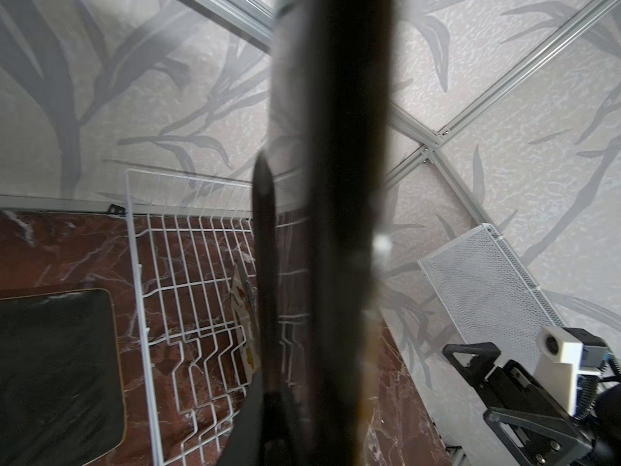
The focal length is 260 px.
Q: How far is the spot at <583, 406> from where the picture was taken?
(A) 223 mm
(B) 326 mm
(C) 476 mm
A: B
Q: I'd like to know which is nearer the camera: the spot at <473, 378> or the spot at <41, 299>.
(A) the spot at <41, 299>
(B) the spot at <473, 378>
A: A
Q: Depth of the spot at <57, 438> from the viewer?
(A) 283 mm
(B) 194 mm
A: A
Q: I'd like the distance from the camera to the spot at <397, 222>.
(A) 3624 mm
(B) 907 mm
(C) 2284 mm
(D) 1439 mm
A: B
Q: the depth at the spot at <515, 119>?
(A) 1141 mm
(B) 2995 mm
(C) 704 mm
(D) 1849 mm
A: C
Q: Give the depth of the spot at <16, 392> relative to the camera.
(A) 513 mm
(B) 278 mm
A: B
